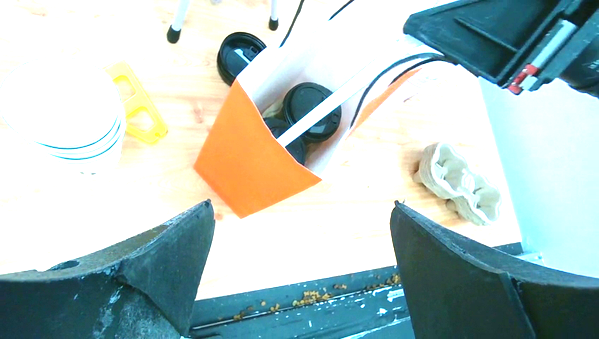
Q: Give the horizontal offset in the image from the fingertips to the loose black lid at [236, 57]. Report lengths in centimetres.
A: 11.7 left
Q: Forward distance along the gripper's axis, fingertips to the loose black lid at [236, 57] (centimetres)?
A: 39.7
